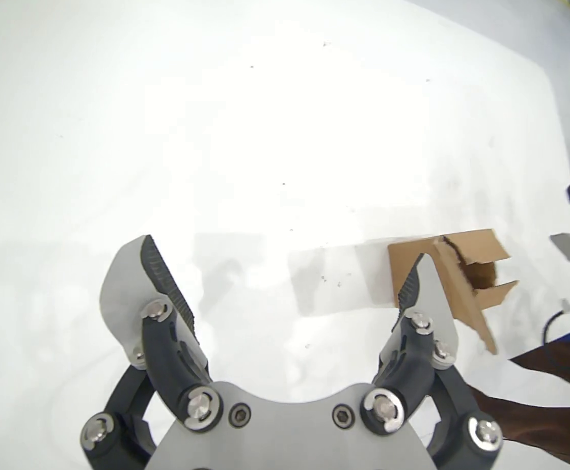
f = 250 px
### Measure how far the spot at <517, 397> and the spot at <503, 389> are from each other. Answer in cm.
approximately 17.6 centimeters

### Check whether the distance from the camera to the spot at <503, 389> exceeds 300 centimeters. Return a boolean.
false

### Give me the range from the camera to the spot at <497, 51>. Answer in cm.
approximately 44.6 centimeters

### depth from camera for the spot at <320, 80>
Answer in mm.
approximately 305 millimeters

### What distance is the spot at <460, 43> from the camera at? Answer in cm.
approximately 40.9 centimeters

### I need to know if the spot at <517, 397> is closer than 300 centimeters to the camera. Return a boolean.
true

